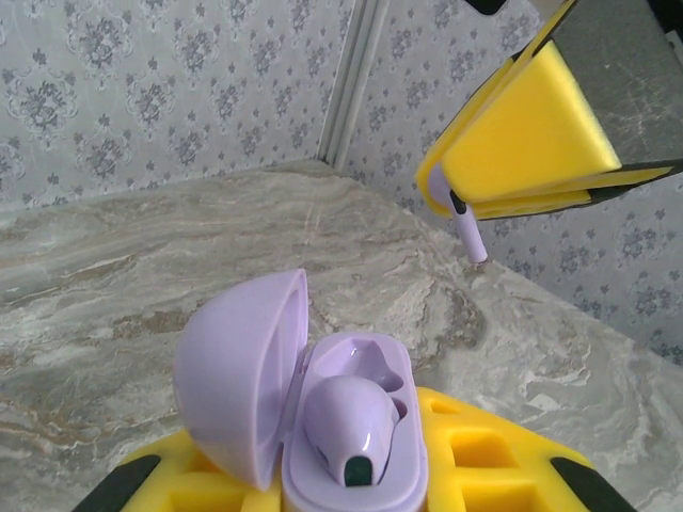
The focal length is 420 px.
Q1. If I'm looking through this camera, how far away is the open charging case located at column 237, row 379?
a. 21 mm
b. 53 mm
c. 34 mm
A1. b.

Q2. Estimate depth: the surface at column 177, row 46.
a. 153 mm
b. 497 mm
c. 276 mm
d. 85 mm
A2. b.

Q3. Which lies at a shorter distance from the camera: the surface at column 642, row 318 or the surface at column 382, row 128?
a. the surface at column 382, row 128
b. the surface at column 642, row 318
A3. b.

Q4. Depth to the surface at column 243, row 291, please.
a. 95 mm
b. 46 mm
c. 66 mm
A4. c.

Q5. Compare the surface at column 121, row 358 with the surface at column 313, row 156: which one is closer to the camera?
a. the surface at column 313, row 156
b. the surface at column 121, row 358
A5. b.

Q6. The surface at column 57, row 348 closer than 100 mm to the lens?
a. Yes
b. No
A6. b.

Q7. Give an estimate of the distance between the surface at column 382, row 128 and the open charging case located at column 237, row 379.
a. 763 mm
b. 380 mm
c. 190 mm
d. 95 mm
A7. a.

